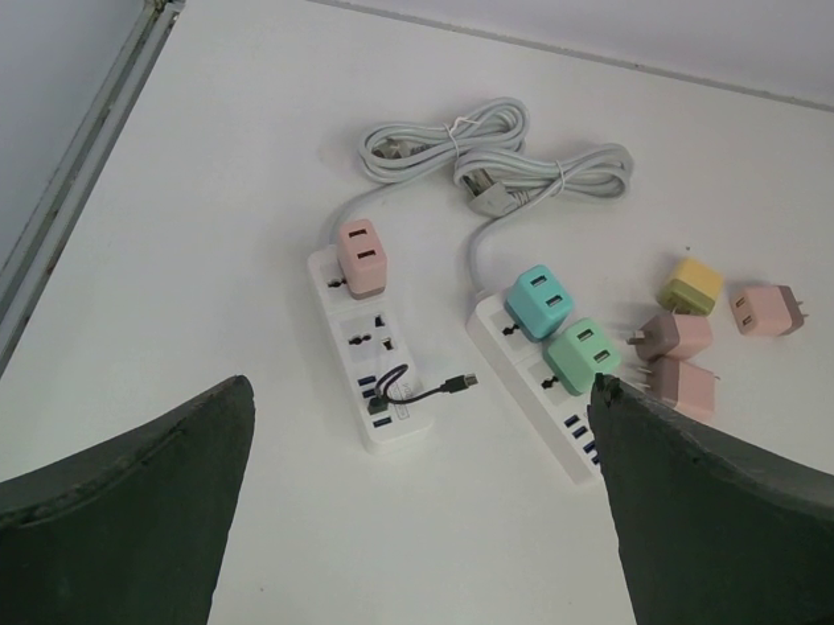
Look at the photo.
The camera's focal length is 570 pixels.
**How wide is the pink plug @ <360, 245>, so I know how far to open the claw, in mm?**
30 millimetres

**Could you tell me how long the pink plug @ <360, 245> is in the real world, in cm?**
6 centimetres

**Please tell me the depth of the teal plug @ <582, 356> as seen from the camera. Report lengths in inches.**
15 inches

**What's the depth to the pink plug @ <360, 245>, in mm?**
392 millimetres

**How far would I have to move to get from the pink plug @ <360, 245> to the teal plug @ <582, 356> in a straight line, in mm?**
169 millimetres

